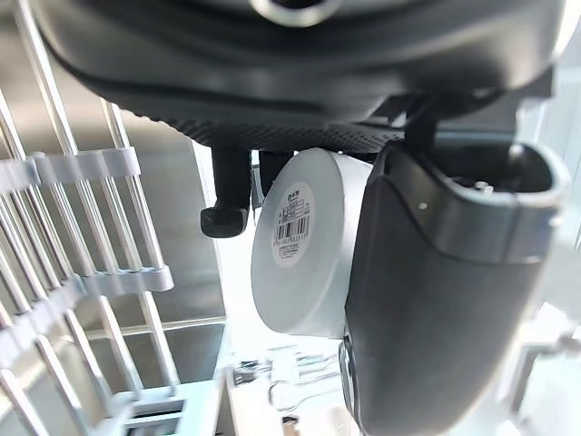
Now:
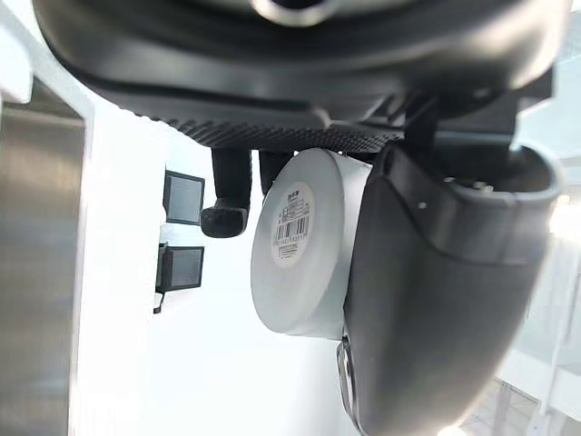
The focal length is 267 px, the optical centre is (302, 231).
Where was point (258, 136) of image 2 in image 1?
on the gripper
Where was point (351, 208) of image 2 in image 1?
moved
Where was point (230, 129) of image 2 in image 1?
on the gripper
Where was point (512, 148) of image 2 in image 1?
on the gripper
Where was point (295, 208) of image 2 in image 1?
moved
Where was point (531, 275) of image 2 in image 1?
on the gripper
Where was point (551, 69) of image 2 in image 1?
on the gripper
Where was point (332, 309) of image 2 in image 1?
moved
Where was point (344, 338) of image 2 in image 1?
on the gripper
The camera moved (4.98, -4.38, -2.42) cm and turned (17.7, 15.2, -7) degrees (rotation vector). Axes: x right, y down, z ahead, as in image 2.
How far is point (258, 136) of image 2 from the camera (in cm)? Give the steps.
Match in image 1: it moves with the camera, so can't triangulate
Estimated depth ≈ 8.8 cm
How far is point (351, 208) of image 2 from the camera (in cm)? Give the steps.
Match in image 1: it moved, so can't triangulate
Estimated depth ≈ 7.2 cm
